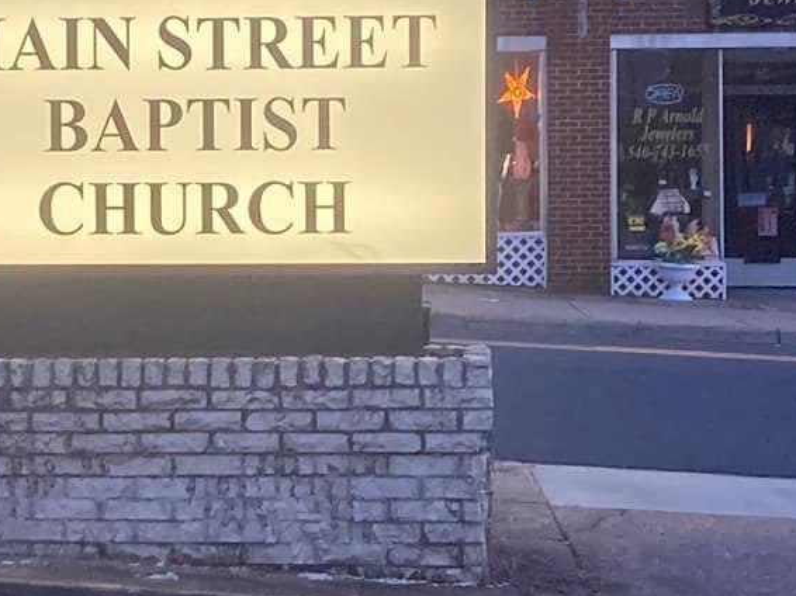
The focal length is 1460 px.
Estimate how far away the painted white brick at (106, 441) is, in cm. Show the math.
Endpoints: (69, 443), (141, 443)
Real size ≈ 30.2 cm
Apparent size = 141 − 69 = 72 px
Distance from the camera = focal length × real size ÷ apparent size = 1460 × 30.2 ÷ 72 = 612.4 cm
